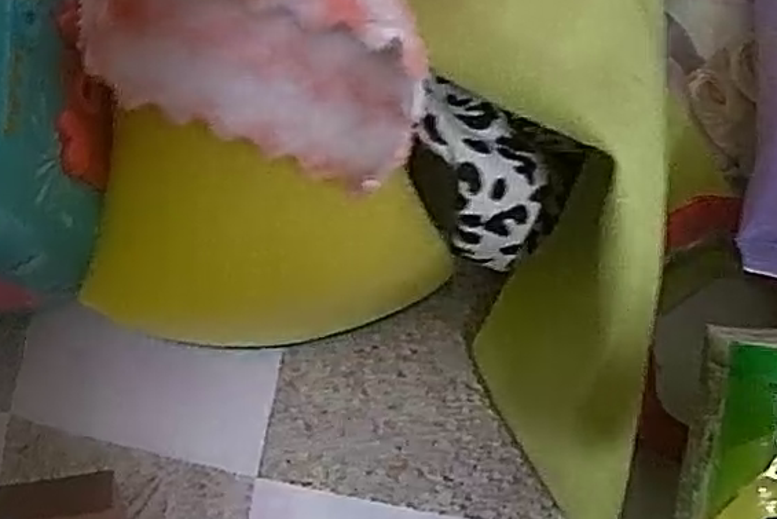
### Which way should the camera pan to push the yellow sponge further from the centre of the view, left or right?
right

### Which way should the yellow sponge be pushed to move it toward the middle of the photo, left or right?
right

